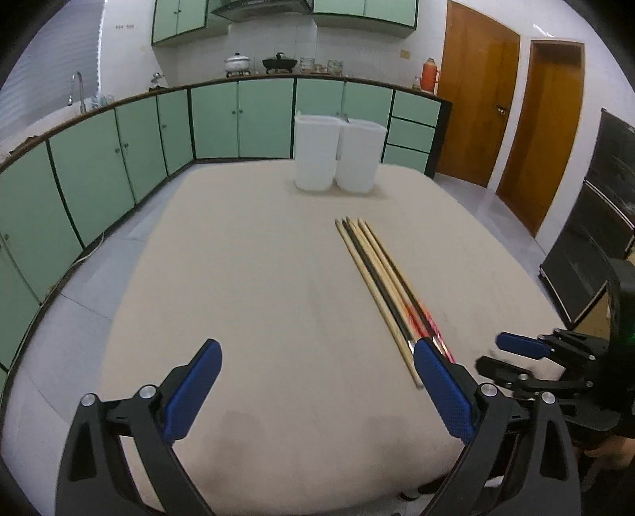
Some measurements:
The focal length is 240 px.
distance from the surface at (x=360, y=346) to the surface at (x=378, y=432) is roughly 7.5 cm
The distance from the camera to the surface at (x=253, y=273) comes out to 24.7 cm.
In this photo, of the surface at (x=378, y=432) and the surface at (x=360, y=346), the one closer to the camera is the surface at (x=378, y=432).
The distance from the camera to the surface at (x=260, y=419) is 14.4 cm.
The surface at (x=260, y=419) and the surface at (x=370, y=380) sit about 8.8 cm from each other.
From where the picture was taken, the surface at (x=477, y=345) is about 19.6 cm away.
